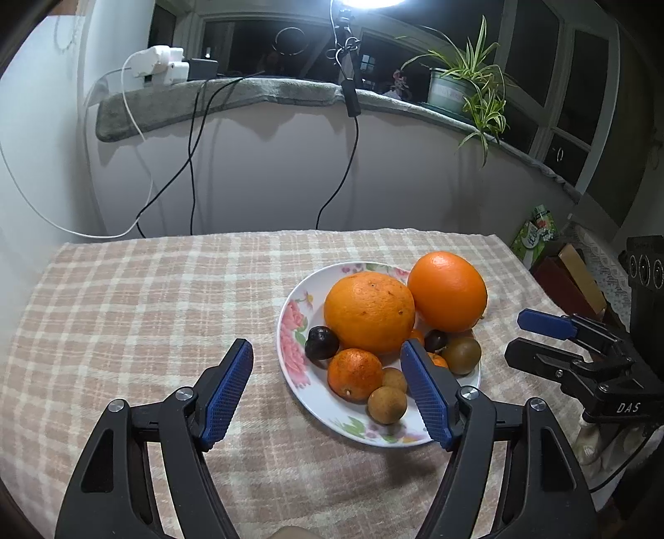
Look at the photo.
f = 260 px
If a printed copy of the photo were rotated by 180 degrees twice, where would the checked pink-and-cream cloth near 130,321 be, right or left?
left
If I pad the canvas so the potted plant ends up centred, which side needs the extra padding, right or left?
right
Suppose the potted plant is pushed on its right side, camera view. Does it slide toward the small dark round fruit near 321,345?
yes
